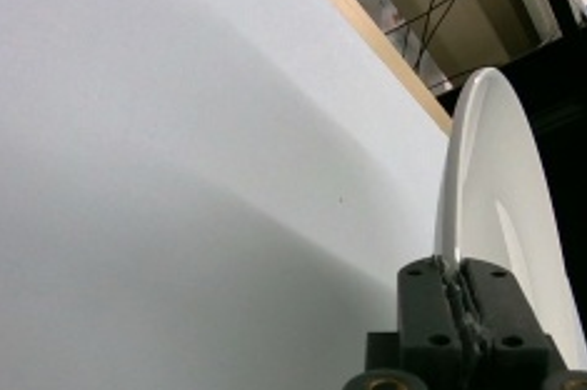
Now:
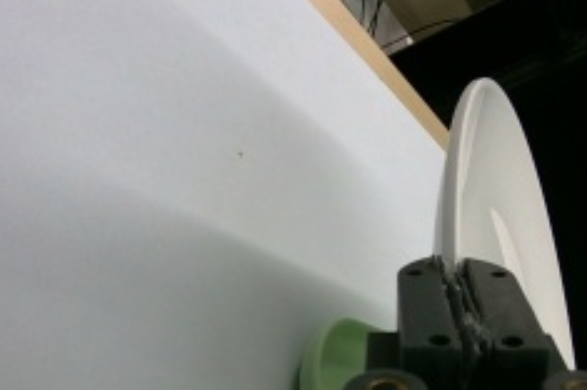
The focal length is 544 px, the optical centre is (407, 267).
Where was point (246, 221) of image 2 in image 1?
[343, 258]
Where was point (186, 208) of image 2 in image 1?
[301, 247]
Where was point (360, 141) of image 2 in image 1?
[426, 186]
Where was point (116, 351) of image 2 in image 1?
[259, 364]
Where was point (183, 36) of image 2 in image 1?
[294, 102]
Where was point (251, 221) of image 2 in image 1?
[347, 258]
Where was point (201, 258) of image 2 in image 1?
[313, 290]
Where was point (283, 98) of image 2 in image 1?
[366, 151]
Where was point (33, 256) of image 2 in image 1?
[205, 285]
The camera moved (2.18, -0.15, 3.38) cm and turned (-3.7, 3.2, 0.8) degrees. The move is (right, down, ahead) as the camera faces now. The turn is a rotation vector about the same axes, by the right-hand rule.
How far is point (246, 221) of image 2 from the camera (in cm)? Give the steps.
In image 1: (343, 258)
Lens distortion: small
Corrected for the turn = (343, 258) rotated by (3.7, -3.2, -0.8) degrees = (311, 224)
Disparity in x = 311 - 246 = 65 px
Pixels from centre = 311 - 407 = -96 px
Depth = (focal length * move right - pixels from centre * move ahead) / disparity = (544 * 2.18 - (-96) * 3.38) / 65 = (1185.92 - (-324.48)) / 65 = 1510.4 / 65 = 23.2 cm
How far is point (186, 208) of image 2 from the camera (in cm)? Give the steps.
In image 1: (301, 247)
Lens distortion: small
Corrected for the turn = (301, 247) rotated by (3.7, -3.2, -0.8) degrees = (268, 213)
Disparity in x = 268 - 186 = 82 px
Pixels from centre = 268 - 407 = -139 px
Depth = (focal length * move right - pixels from centre * move ahead) / disparity = (544 * 2.18 - (-139) * 3.38) / 82 = (1185.92 - (-469.82)) / 82 = 1655.74 / 82 = 20.2 cm
